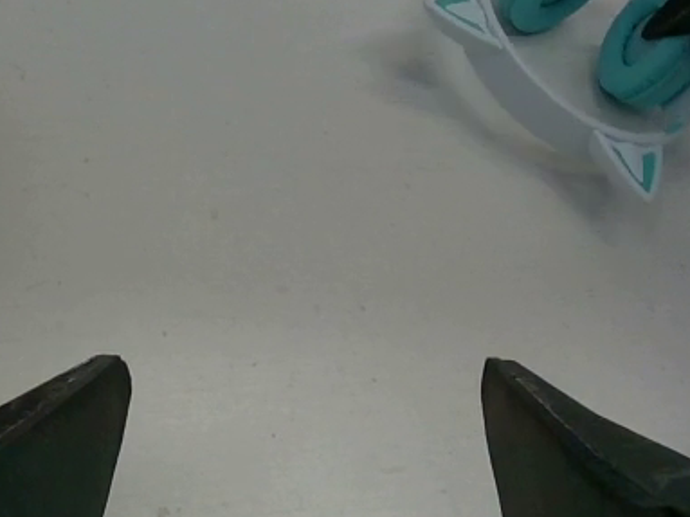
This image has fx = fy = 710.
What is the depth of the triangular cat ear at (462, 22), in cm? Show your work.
Physical size: about 2.9 cm
Edges: (442, 30), (484, 14)
Size in the image = sqrt((484 - 442)^2 + (30 - 14)^2) = 45 px
Depth = focal length * physical size / size in the image = 710 * 2.9 / 45 = 45.8 cm
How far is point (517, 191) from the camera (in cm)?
43.1
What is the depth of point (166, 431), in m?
0.299
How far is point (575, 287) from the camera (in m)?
0.405
